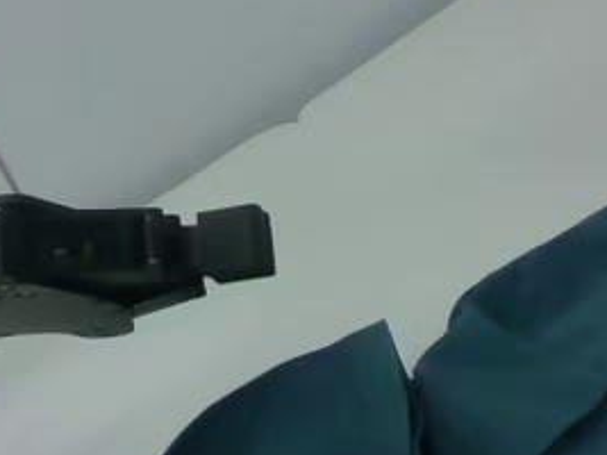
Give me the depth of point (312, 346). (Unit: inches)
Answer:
Point (312, 346) sits about 24.2 in away.
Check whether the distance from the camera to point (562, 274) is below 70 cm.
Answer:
Yes.
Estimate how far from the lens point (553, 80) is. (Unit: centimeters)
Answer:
76.7 cm.
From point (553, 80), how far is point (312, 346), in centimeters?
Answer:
Straight line: 24.1 cm.
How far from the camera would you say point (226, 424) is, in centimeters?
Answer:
Point (226, 424) sits about 50.9 cm away.
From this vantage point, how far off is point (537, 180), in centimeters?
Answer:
66.4 cm, roughly.
